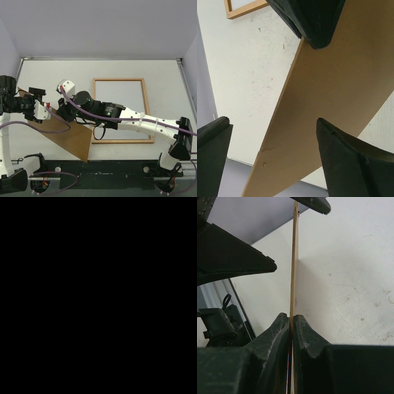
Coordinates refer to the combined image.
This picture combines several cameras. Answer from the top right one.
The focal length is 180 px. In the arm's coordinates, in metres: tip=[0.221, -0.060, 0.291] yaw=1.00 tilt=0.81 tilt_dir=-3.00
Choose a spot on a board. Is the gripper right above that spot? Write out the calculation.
Board: at (335, 94)
Going straight down, the gripper lands at: (272, 121)
Gap right in the image ≈ 0.031 m
Gap up in the image ≈ 0.014 m
Image right, in the arm's axes = (cos(yaw), sin(yaw)) = (cos(1.00), sin(1.00)) = (0.540, 0.841)
Image up, in the arm's axes = (-sin(yaw), cos(yaw)) = (-0.841, 0.540)
Move = gap right * image right + gap up * image up = 0.031 * (0.540, 0.841) + 0.014 * (-0.841, 0.540) = (0.005, 0.034) m
New position = tip + move = (0.221, -0.060) + (0.005, 0.034) = (0.226, -0.026) m
Distance to move = sqrt(0.005^2 + 0.034^2) = 0.034 m
Lined up (within 0.02 m)? 0.034 >= 0.02, so no
